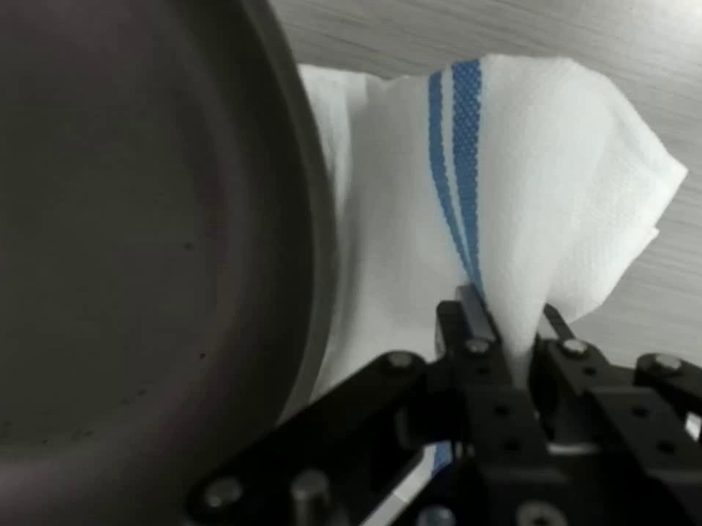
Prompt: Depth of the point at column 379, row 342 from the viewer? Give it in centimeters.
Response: 20.2

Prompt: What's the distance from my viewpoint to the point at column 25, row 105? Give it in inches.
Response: 8.1

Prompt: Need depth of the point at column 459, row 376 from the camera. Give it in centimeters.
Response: 11.7

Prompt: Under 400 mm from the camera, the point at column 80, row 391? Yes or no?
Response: Yes

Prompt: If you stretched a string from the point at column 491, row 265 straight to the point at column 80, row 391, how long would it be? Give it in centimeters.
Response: 19.7

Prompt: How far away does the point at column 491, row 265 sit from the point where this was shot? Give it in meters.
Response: 0.145

